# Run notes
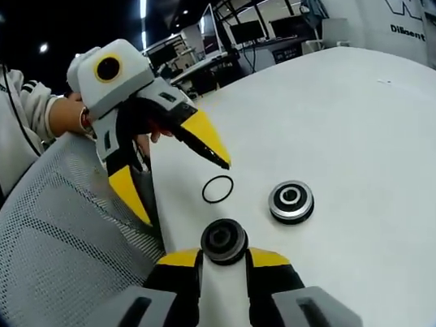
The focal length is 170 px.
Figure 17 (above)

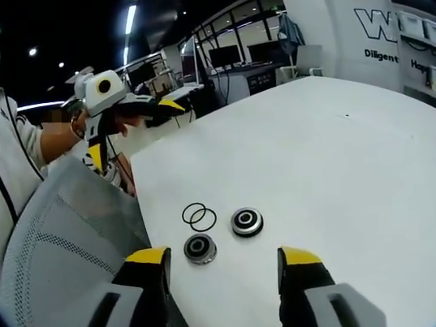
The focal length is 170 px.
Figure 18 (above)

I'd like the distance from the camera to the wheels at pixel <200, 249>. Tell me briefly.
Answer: Its depth is about 19.4 centimetres.
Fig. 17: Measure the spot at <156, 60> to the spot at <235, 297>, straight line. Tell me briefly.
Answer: Roughly 383.2 centimetres in a straight line.
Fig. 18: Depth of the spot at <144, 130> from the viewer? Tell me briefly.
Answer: I'd estimate 367.8 centimetres.
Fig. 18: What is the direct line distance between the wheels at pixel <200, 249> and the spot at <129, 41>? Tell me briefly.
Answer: That's roughly 484.7 centimetres.
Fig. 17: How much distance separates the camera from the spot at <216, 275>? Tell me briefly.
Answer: 13.1 centimetres, roughly.
